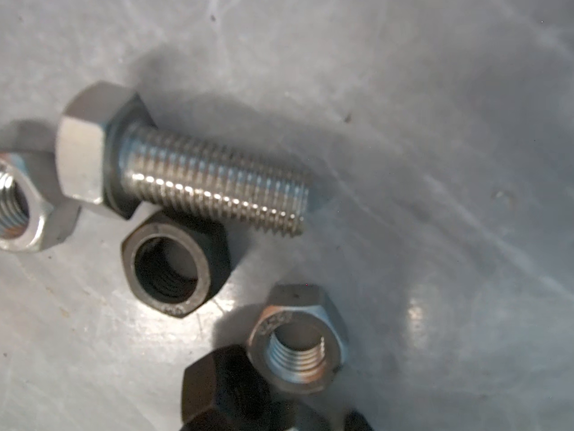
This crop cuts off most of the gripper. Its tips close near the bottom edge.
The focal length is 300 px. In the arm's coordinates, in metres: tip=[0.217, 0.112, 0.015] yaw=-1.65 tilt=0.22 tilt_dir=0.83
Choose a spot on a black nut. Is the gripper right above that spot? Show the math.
Black nut: at (221, 401)
Where the gripper would land: (271, 430)
Error right in the picture ≈ -0.011 m
Error up in the picture ≈ 0.021 m
Picture right, in the arm's axes = (cos(yaw), sin(yaw)) = (cos(-1.65), sin(-1.65)) = (-0.079, -0.997)
Picture up, in the arm's axes = (-sin(yaw), cos(yaw)) = (0.997, -0.079)
Move = error right * picture right + error up * picture up = -0.011 * (-0.079, -0.997) + 0.021 * (0.997, -0.079) = (0.022, 0.009) m
New position = tip + move = (0.217, 0.112) + (0.022, 0.009) = (0.239, 0.121) m
Length of the move = sqrt(0.022^2 + 0.009^2) = 0.024 m
Lined up (within 0.02 m)? 0.024 >= 0.02, so no
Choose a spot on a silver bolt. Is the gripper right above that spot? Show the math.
Silver bolt: at (208, 182)
Where the gripper would land: (271, 430)
Error right in the picture ≈ -0.012 m
Error up in the picture ≈ 0.071 m
Picture right, in the arm's axes = (cos(yaw), sin(yaw)) = (cos(-1.65), sin(-1.65)) = (-0.079, -0.997)
Picture up, in the arm's axes = (-sin(yaw), cos(yaw)) = (0.997, -0.079)
Move = error right * picture right + error up * picture up = -0.012 * (-0.079, -0.997) + 0.071 * (0.997, -0.079) = (0.072, 0.006) m
New position = tip + move = (0.217, 0.112) + (0.072, 0.006) = (0.289, 0.118) m
Length of the move = sqrt(0.072^2 + 0.006^2) = 0.072 m
Lined up (within 0.02 m)? 0.072 >= 0.02, so no
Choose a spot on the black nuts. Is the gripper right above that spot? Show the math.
Black nuts: at (213, 256)
Where the gripper would land: (271, 430)
Error right in the picture ≈ -0.012 m
Error up in the picture ≈ 0.055 m
Picture right, in the arm's axes = (cos(yaw), sin(yaw)) = (cos(-1.65), sin(-1.65)) = (-0.079, -0.997)
Picture up, in the arm's axes = (-sin(yaw), cos(yaw)) = (0.997, -0.079)
Move = error right * picture right + error up * picture up = -0.012 * (-0.079, -0.997) + 0.055 * (0.997, -0.079) = (0.056, 0.008) m
New position = tip + move = (0.217, 0.112) + (0.056, 0.008) = (0.273, 0.120) m
Length of the move = sqrt(0.056^2 + 0.008^2) = 0.057 m
Lined up (within 0.02 m)? 0.057 >= 0.02, so no
